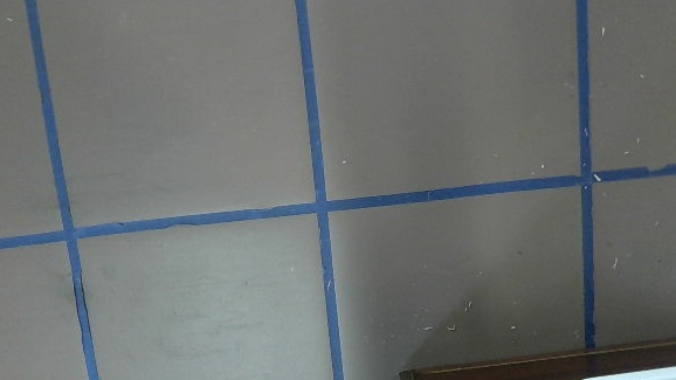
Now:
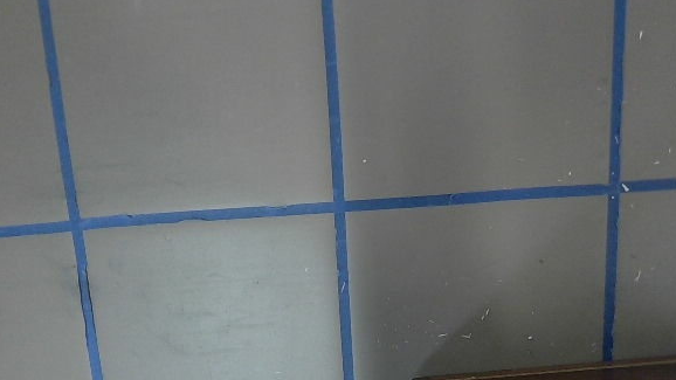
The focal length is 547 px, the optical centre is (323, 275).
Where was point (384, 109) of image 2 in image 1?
[360, 112]
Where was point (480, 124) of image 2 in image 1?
[453, 122]
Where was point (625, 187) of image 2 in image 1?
[597, 177]
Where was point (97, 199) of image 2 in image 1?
[89, 208]
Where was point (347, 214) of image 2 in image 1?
[330, 214]
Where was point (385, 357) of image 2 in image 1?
[372, 352]
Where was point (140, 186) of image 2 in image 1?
[131, 194]
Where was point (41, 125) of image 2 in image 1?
[34, 140]
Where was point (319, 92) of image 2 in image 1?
[298, 98]
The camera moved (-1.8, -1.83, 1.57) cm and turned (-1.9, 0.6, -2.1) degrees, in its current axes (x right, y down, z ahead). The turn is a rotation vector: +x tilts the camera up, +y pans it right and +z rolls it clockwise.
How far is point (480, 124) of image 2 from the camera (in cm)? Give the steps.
In image 1: (453, 122)
Lens distortion: small
Corrected for the turn = (453, 122) rotated by (1.9, -0.6, 2.1) degrees = (454, 107)
Shift in x = 454 − 480 = -26 px
Pixels from centre = 454 − 323 = 131 px
Depth = (focal length × move right − pixels from centre × move ahead) / shift = (547 × (-1.8) − 131 × 1.57) / (-26) = (-984.6 − 205.67) / (-26) = -1190.27 / (-26) = 45.8 cm
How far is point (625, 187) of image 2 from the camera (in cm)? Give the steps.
In image 1: (597, 177)
Lens distortion: small
Corrected for the turn = (597, 177) rotated by (1.9, -0.6, 2.1) degrees = (595, 169)
Shift in x = 595 − 625 = -30 px
Pixels from centre = 595 − 323 = 272 px
Depth = (focal length × move right − pixels from centre × move ahead) / shift = (547 × (-1.8) − 272 × 1.57) / (-30) = (-984.6 − 427.04) / (-30) = -1411.64 / (-30) = 47.1 cm
